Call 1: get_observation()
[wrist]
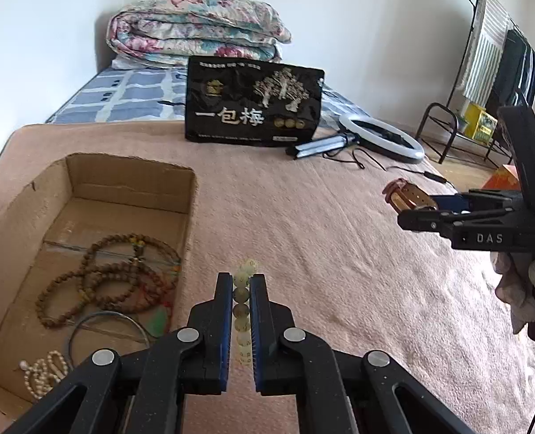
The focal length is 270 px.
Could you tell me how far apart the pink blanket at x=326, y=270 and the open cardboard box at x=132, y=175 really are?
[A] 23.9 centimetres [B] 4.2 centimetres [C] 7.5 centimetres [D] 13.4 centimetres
[A] 23.9 centimetres
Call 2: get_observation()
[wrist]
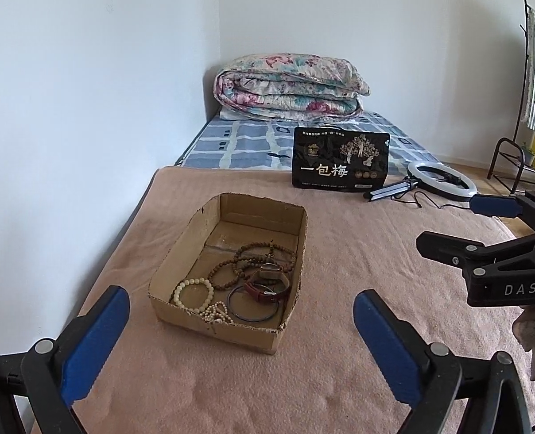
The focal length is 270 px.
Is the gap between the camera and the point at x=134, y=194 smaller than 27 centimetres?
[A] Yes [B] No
[B] No
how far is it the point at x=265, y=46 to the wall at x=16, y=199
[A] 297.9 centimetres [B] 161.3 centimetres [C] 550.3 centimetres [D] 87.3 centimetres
[B] 161.3 centimetres
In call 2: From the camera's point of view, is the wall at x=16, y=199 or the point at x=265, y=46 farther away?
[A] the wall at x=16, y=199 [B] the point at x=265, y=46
[B] the point at x=265, y=46
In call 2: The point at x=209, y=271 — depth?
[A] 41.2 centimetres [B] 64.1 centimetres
[A] 41.2 centimetres
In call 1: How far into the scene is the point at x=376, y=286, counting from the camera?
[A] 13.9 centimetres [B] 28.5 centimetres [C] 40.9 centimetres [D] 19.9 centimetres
[B] 28.5 centimetres
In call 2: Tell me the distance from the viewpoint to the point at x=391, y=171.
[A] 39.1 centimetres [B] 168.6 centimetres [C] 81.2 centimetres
[C] 81.2 centimetres
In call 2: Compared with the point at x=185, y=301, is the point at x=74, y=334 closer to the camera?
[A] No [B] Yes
[B] Yes
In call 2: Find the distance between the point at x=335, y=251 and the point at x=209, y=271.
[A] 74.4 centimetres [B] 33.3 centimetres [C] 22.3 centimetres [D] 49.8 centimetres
[C] 22.3 centimetres
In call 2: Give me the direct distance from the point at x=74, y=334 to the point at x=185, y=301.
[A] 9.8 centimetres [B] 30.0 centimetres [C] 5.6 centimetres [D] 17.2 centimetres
[B] 30.0 centimetres
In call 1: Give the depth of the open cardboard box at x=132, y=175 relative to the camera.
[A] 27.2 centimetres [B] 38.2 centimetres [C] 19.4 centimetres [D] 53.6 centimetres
[A] 27.2 centimetres
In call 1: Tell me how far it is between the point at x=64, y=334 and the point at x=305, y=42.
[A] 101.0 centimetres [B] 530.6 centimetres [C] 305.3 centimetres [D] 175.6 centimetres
[D] 175.6 centimetres
